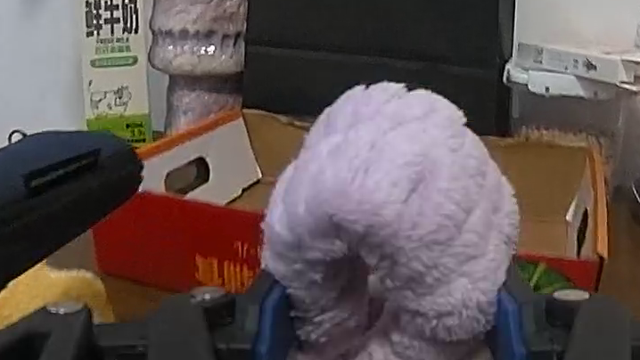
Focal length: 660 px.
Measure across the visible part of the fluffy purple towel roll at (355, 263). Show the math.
Real span ≈ 4.5 cm
Edges: (262, 259), (506, 272)
Span in the image = √((506 − 262)² + (272 − 259)²) = 244 px
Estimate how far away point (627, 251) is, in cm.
49.6
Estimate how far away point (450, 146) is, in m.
0.117
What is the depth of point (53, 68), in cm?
86.9
